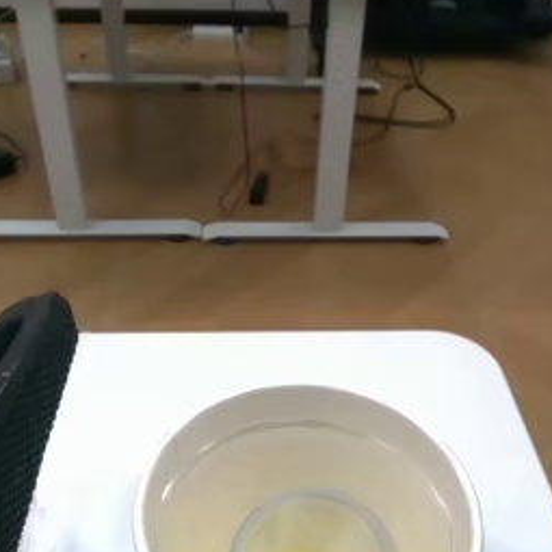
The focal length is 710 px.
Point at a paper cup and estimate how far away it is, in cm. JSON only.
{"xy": [295, 438], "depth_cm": 18.3}
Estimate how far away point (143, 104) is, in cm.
225.4
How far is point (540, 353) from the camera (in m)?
1.42
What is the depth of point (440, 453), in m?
0.17
